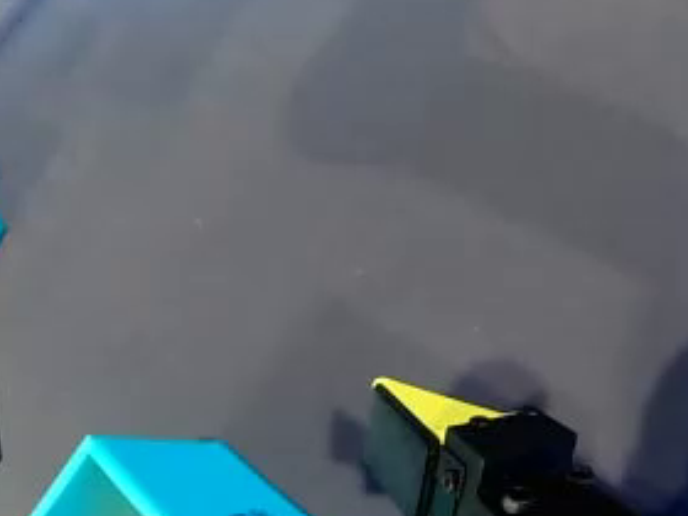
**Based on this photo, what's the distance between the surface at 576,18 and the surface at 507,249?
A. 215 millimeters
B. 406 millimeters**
A

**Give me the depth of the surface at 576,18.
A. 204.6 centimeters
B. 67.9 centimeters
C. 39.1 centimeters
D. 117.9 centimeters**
C

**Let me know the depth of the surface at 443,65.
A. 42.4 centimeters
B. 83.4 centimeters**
A

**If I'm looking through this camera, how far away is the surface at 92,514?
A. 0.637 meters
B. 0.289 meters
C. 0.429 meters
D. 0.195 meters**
B

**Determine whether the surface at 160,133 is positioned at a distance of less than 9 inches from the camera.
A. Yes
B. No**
B

